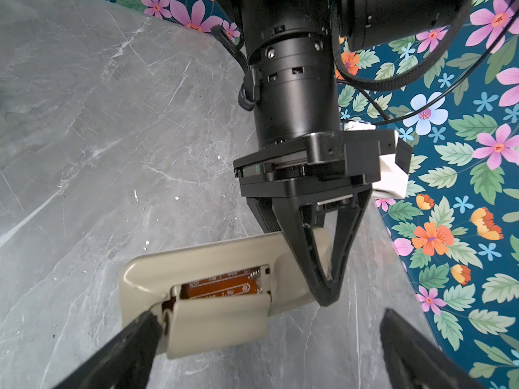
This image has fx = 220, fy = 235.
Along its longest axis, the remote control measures 4.0 inches.
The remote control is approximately 2.2 inches in width.
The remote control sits 4.8 inches from the camera.
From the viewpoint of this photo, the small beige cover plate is 4.8 inches away.
